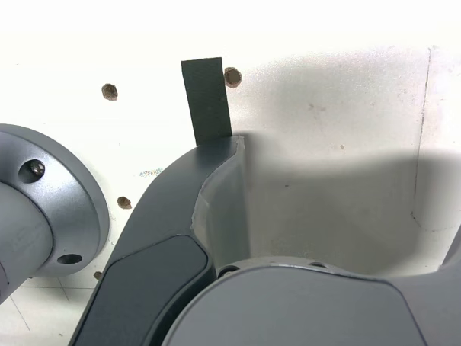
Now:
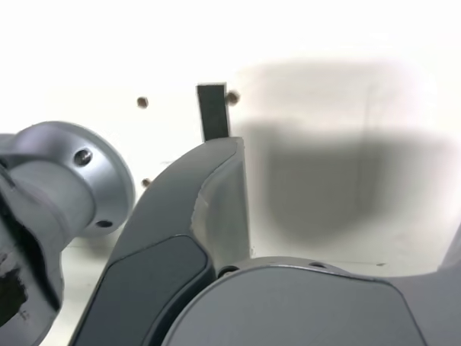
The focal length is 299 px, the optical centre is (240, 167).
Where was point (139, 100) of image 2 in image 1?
[105, 89]
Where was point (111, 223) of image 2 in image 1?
[80, 257]
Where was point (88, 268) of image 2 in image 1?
[58, 312]
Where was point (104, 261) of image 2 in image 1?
[78, 303]
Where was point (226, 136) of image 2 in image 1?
[225, 135]
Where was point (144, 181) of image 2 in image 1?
[122, 199]
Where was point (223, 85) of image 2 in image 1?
[217, 61]
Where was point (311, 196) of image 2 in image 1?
[341, 211]
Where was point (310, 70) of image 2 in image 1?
[339, 34]
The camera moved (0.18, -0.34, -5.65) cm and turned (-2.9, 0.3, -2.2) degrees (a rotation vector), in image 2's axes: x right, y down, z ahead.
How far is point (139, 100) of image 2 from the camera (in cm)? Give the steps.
In image 1: (105, 89)
Lens distortion: small
Corrected for the turn = (105, 89) rotated by (2.9, -0.3, 2.2) degrees = (104, 67)
Shift in x = 104 − 139 = -35 px
Pixels from centre = 104 − 240 = -136 px
Depth = (focal length × move right − pixels from centre × move ahead) ÷ shift = (299 × 0.18 − (-136) × (-5.65)) ÷ (-35) = (53.82 − 768.4) ÷ (-35) = -714.58 ÷ (-35) = 20.4 cm
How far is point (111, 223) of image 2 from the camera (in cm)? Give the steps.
In image 1: (80, 257)
Lens distortion: small
Corrected for the turn = (80, 257) rotated by (2.9, -0.3, 2.2) degrees = (77, 235)
Shift in x = 77 − 111 = -34 px
Pixels from centre = 77 − 240 = -163 px
Depth = (focal length × move right − pixels from centre × move ahead) ÷ shift = (299 × 0.18 − (-163) × (-5.65)) ÷ (-34) = (53.82 − 920.95) ÷ (-34) = -867.13 ÷ (-34) = 25.5 cm
